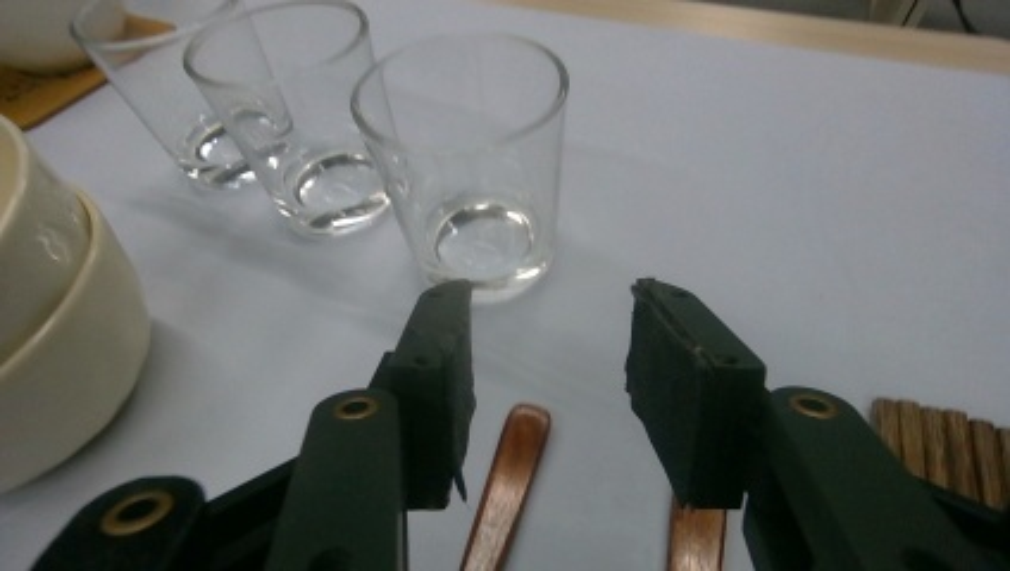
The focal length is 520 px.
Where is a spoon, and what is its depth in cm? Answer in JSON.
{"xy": [527, 422], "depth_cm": 18.6}
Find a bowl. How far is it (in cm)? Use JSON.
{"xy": [72, 369], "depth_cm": 16.0}
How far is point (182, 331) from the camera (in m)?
0.23
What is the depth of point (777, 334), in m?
0.20
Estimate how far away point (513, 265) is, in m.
0.21
